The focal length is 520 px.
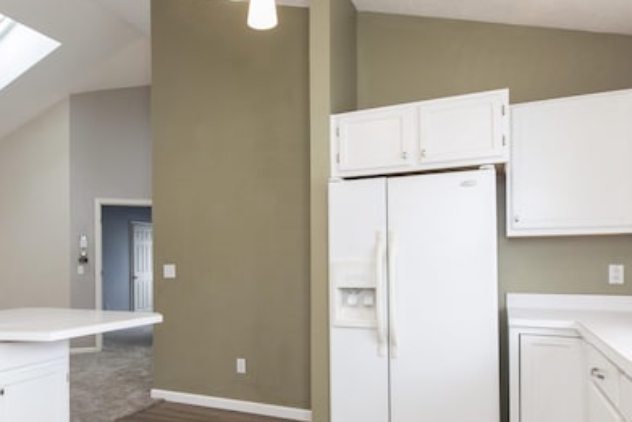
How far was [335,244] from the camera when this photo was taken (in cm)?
300

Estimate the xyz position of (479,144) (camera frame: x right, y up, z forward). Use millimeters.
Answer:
(824, 328, 2847)

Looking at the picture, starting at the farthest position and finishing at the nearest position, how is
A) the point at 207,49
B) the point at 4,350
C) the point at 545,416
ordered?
the point at 207,49 > the point at 545,416 > the point at 4,350

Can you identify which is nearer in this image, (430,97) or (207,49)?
(430,97)

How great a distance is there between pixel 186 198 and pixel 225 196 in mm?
372

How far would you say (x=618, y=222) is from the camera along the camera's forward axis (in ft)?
9.39

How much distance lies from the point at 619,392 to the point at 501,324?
1.51m

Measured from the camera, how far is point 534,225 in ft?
9.87

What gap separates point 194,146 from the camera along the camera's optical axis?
440 centimetres

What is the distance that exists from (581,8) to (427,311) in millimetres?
1807

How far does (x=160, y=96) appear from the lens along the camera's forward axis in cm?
455

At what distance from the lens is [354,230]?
2.95m

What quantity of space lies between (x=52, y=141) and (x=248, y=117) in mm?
3454

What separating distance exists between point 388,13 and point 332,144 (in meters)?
1.17

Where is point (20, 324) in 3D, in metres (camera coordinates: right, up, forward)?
(-1.39, -0.53, 2.26)

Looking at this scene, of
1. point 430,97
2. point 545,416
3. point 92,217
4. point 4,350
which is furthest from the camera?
point 92,217

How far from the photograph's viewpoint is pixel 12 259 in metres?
6.30

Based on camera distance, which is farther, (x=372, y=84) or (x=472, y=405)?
(x=372, y=84)

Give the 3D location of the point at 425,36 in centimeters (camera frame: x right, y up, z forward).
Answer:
(70, 113, 367)

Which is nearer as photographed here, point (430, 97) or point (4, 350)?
point (4, 350)

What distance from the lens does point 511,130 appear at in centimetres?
305

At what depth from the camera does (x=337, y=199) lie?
3.00 metres

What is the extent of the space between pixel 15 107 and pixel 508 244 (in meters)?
5.47
